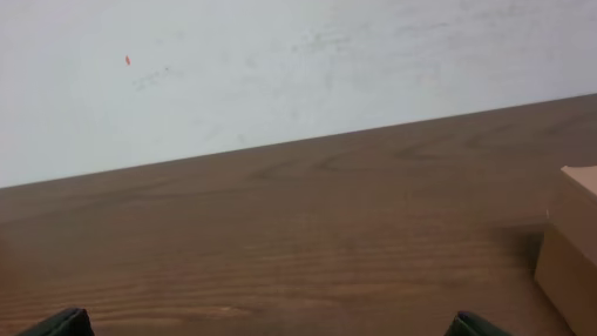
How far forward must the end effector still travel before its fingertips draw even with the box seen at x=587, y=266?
The box seen at x=587, y=266 lies ahead of the gripper tips, along the gripper axis, by 122 millimetres.
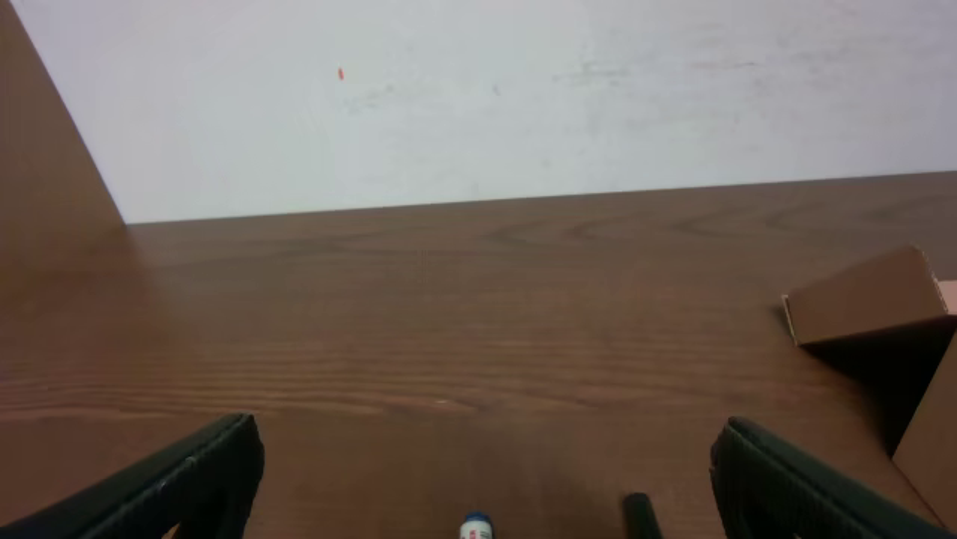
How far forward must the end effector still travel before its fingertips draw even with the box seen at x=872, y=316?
The box seen at x=872, y=316 lies ahead of the gripper tips, along the gripper axis, by 157 millimetres.
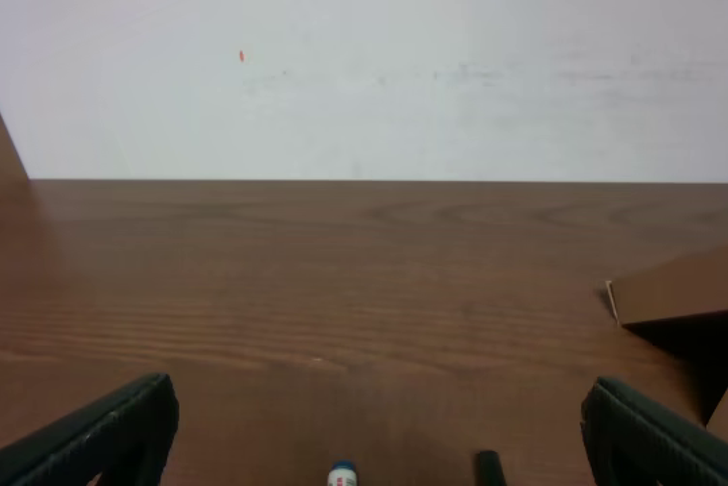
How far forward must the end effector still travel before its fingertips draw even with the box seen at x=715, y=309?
The box seen at x=715, y=309 lies ahead of the gripper tips, along the gripper axis, by 146 millimetres.
